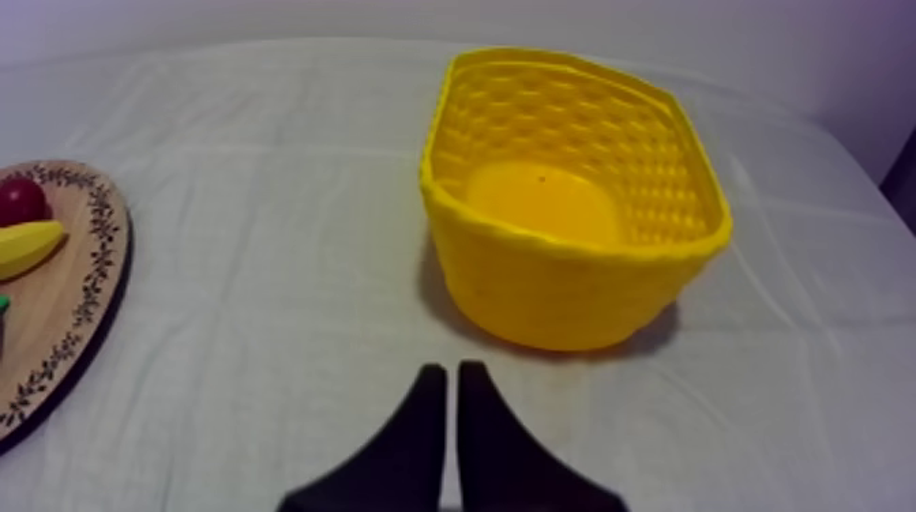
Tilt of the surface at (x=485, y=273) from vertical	10°
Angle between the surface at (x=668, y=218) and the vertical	12°
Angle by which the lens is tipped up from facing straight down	44°
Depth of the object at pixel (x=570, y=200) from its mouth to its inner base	0.100 m
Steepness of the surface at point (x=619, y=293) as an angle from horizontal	83°
